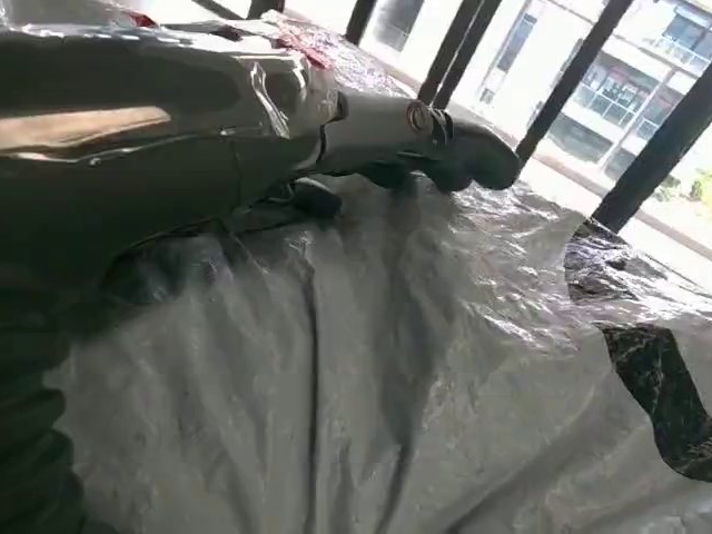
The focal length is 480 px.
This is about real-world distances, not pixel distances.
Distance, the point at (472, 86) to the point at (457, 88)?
0.05 metres.
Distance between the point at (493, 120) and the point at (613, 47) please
0.43 metres.
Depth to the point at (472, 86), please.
1.65 metres.
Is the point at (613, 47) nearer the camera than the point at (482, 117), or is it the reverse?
The point at (613, 47).
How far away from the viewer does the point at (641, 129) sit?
1.47 metres.
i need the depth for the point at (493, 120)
1.67 metres.
